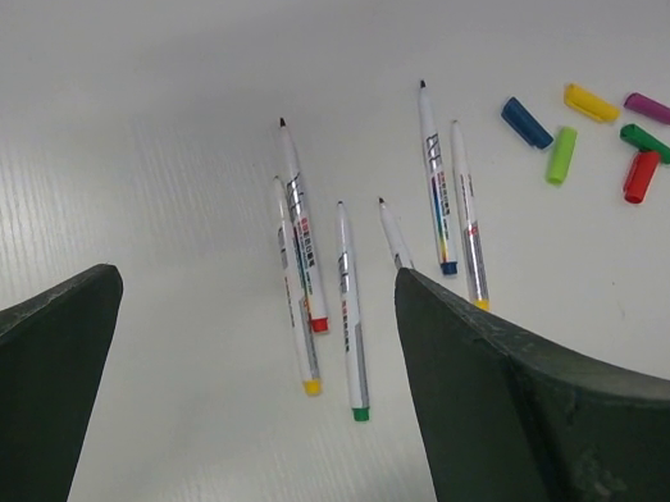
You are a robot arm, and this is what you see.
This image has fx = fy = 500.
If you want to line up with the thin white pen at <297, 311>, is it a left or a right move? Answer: Right
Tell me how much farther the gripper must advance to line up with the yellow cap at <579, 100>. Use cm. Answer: Around 22.3cm
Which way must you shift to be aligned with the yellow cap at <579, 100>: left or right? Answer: Right
